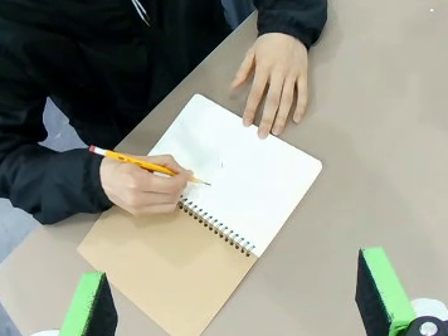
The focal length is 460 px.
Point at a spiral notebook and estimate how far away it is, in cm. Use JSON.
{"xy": [179, 263], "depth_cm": 55.6}
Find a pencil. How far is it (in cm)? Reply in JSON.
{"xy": [146, 165], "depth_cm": 54.9}
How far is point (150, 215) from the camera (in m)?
0.59
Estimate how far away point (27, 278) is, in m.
0.60
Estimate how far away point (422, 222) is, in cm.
49.5
